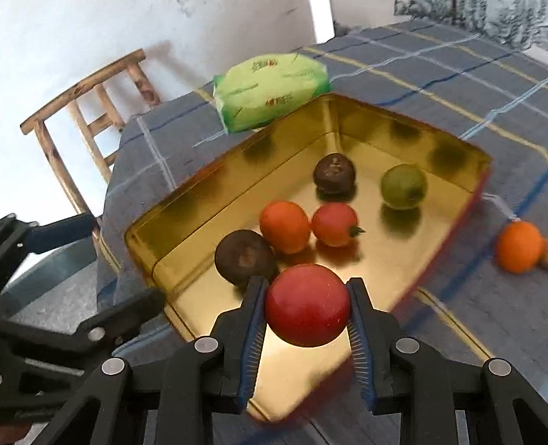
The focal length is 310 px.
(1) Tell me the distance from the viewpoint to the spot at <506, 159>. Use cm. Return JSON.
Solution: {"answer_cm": 24.6}
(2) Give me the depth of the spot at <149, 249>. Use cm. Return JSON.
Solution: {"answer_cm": 23.9}
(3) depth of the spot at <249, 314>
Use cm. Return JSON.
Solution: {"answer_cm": 9.6}
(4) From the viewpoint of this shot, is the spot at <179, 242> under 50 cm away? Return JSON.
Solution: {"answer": true}
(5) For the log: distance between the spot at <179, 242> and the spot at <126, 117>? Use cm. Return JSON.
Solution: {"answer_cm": 82.5}
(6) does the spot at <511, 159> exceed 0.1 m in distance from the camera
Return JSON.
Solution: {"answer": true}
